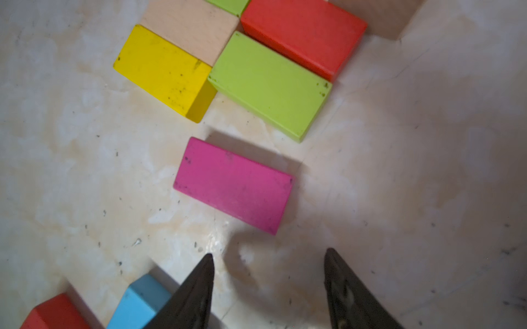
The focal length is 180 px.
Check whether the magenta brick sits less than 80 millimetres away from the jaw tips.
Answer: Yes
